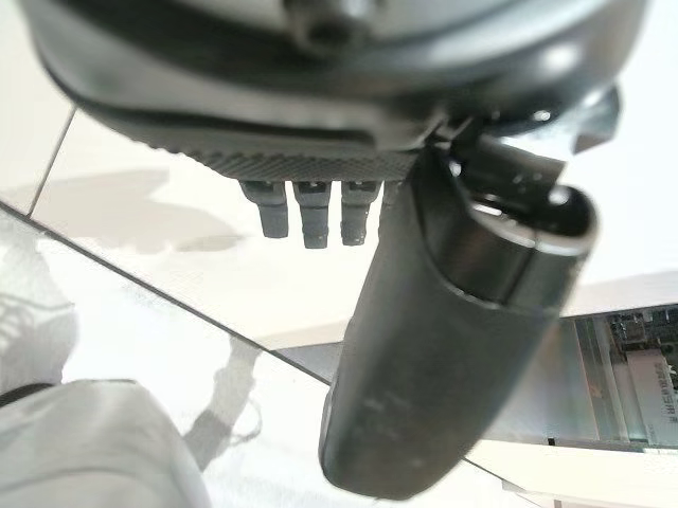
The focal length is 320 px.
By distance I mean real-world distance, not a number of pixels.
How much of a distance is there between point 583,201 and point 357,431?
61 mm

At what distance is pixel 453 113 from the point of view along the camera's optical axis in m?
0.05

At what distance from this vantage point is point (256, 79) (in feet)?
0.15

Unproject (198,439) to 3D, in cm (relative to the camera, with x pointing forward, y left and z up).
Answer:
(62.7, 30.0, -33.0)

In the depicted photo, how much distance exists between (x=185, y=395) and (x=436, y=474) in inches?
26.71

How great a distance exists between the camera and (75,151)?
12.31 inches

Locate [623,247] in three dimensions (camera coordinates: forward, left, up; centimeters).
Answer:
(26.8, -22.5, 1.9)

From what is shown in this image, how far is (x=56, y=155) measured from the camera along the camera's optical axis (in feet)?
1.05

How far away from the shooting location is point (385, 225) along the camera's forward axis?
6.4 centimetres

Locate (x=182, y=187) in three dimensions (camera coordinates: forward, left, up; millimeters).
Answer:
(327, 173, 83)

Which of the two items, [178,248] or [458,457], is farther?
[178,248]

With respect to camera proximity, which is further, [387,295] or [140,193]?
[140,193]

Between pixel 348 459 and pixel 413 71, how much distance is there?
0.08 meters

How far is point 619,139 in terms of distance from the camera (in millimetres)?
191

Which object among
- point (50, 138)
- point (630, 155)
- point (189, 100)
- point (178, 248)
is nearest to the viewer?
point (189, 100)

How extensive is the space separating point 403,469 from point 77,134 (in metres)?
0.39

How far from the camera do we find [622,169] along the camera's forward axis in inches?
8.35

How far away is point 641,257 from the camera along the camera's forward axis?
10.73 inches

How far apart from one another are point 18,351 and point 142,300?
17.8 cm

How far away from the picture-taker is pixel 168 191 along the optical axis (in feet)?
1.10

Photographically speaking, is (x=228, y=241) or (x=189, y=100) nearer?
(x=189, y=100)

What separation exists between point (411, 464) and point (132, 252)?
1.668 feet

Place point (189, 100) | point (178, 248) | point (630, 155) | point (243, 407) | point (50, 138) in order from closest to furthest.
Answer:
point (189, 100)
point (630, 155)
point (50, 138)
point (178, 248)
point (243, 407)
